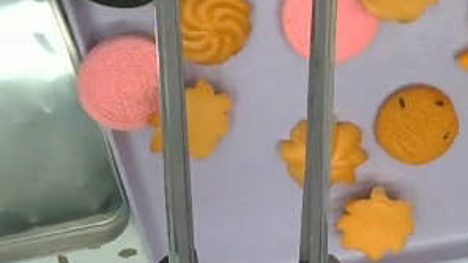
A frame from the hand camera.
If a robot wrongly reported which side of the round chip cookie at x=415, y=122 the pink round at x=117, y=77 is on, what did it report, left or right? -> right
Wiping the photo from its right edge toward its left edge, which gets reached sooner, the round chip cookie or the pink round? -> the round chip cookie
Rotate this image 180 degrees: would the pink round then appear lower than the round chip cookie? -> yes
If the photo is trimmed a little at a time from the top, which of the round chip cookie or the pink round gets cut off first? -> the pink round
